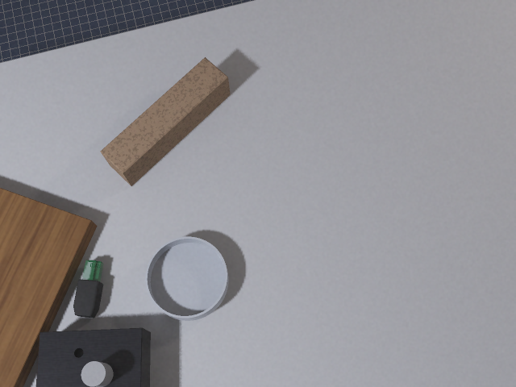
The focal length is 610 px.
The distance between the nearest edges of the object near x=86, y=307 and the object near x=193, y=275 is 34 mm.
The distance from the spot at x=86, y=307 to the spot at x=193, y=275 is 79 mm.
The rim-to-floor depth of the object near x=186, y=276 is 12 mm.
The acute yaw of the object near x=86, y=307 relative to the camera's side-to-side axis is 85 degrees.
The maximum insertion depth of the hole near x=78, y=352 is 6 mm.
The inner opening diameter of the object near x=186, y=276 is 56 mm.
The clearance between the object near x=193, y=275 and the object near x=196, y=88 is 58 mm.
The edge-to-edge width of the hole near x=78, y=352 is 6 mm.
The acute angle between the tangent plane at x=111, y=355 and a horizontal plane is 0 degrees.
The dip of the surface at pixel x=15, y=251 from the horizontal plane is 0 degrees.
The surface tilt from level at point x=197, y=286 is 0 degrees.
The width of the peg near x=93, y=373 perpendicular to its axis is 15 mm.
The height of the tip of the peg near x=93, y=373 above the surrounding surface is 20 mm.
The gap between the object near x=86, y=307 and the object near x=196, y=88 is 64 mm.
